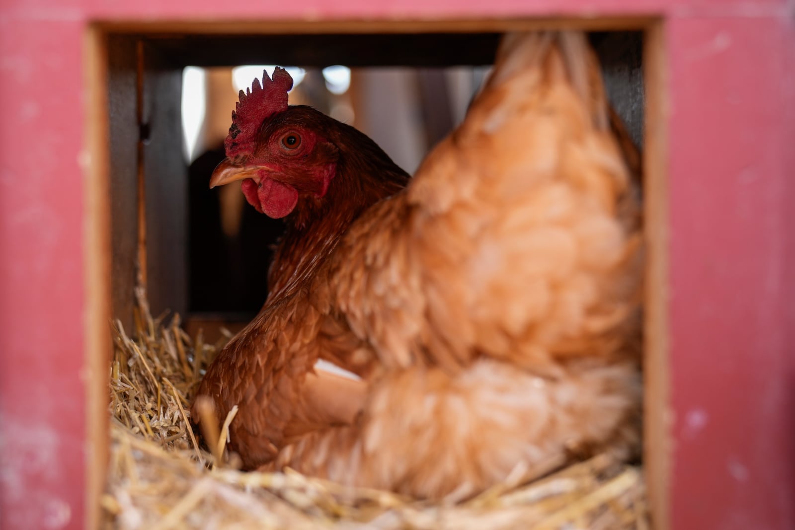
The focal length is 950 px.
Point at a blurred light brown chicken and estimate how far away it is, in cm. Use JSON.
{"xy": [463, 302], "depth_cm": 43.3}
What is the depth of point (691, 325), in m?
0.418
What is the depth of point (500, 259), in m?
0.425
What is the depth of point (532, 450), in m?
0.456
